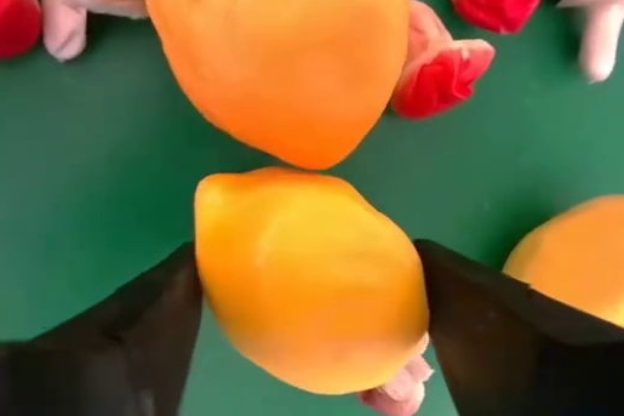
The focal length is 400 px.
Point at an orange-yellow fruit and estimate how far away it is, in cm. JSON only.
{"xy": [309, 262], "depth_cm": 8.4}
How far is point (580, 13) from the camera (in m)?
0.147
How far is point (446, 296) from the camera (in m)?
0.084
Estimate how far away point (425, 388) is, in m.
0.166
